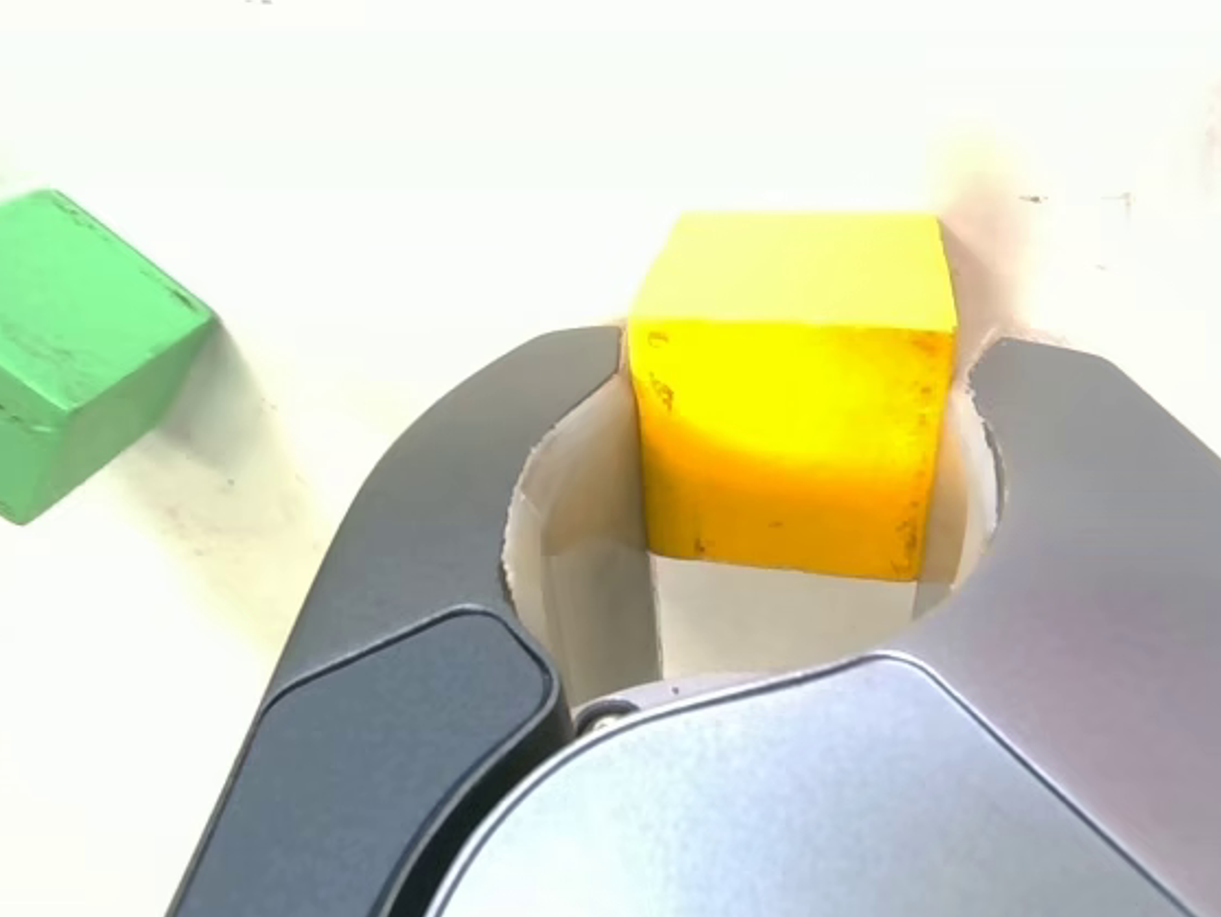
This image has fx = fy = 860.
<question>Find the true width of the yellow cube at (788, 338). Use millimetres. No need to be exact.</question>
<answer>37 mm.</answer>
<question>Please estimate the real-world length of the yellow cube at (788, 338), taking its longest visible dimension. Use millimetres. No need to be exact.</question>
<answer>52 mm.</answer>
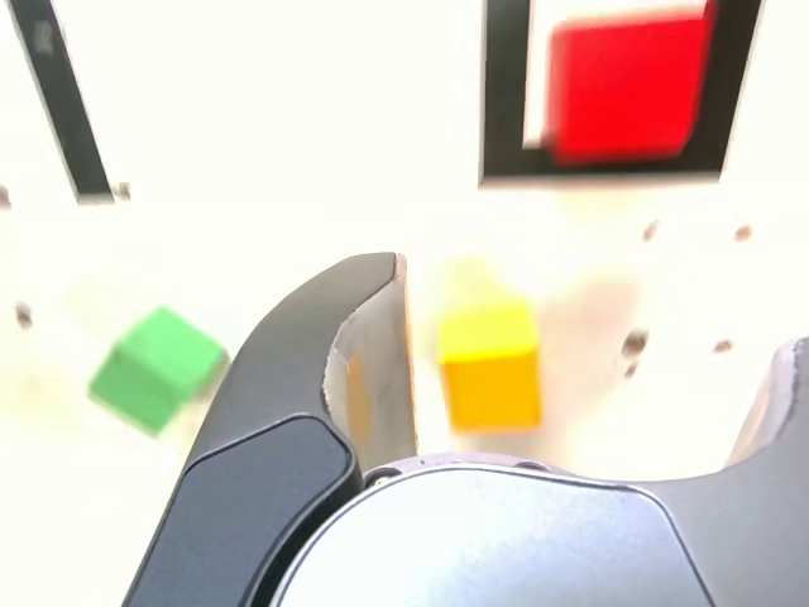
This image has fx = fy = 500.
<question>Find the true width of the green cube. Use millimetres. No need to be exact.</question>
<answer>42 mm.</answer>
